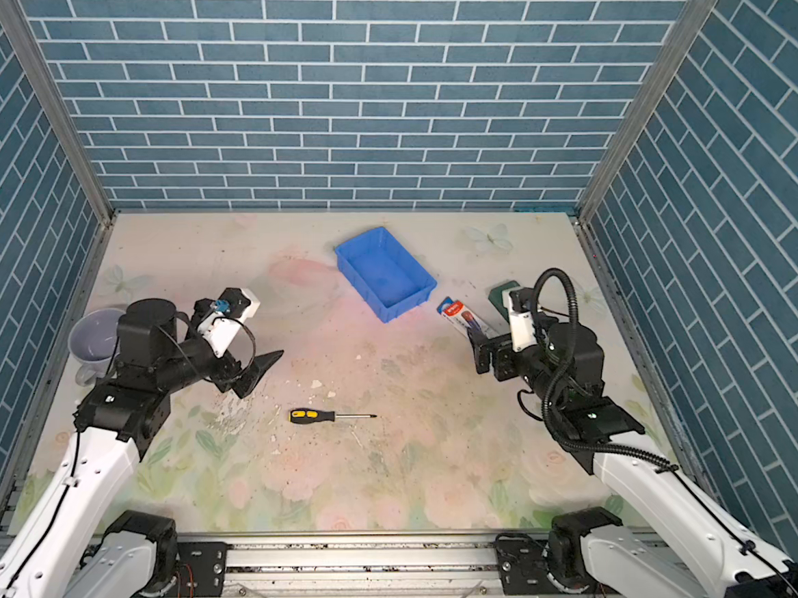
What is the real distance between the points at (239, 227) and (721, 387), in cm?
99.0
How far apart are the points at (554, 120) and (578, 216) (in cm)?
29.6
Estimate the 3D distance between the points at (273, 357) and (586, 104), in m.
0.83
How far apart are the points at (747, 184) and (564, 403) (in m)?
0.49
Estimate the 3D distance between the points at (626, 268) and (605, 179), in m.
0.22
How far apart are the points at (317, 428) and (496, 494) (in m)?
0.31
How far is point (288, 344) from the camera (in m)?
1.01
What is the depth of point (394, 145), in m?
1.12
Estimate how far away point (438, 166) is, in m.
1.17
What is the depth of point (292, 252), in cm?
115.2
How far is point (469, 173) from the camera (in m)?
1.19
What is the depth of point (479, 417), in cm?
91.1
